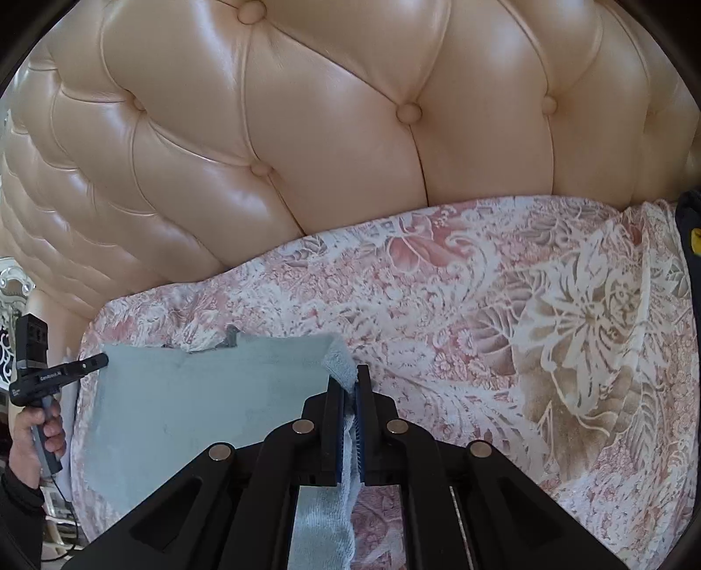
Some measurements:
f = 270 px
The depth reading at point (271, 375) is 17.6cm.
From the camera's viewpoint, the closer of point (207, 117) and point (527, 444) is point (527, 444).
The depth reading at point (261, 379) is 17.8cm.
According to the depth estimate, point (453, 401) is 13.4cm from the camera.
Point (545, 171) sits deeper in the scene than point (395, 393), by 3.0cm.
